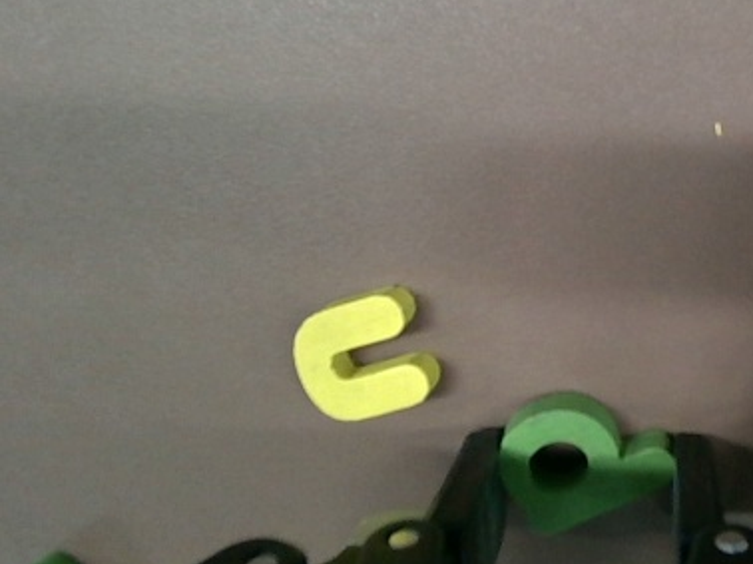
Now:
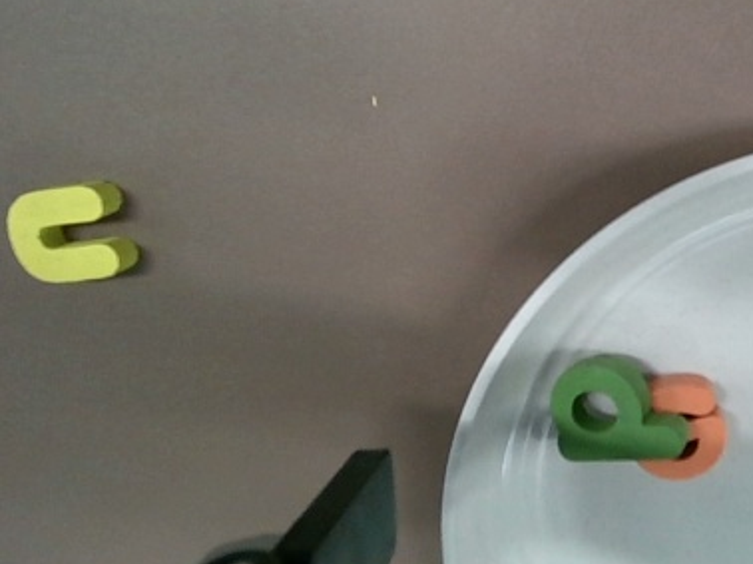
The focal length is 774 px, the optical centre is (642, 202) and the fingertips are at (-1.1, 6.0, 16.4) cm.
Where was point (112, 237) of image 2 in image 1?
[410, 353]
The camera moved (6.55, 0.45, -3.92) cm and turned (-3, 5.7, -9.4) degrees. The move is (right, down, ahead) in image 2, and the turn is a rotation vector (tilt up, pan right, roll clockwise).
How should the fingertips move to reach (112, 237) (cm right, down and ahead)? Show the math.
Same point in image 1: (410, 353)
Lens distortion: small
With the camera's turn undone = (410, 353) rotated by (3, -5.7, 9.4) degrees = (306, 269)
Disparity in x = 306 - 112 = 194 px
Pixels from centre = 306 - 642 = -336 px
Depth = (focal length * move right - pixels from centre * move ahead) / disparity = (774 * 6.55 - (-336) * (-3.92)) / 194 = (5069.7 - 1317.12) / 194 = 3752.58 / 194 = 19.3 cm
Right of the camera ≈ -13.4 cm
Down from the camera ≈ 0.9 cm
From the fingertips = (right, down, depth) - fingertips = (-13.4, 0.9, 19.3) - (-1.1, 6.0, 16.4) = (-12.3, -5.1, 2.9) cm
Is that point where the fingertips would close? no
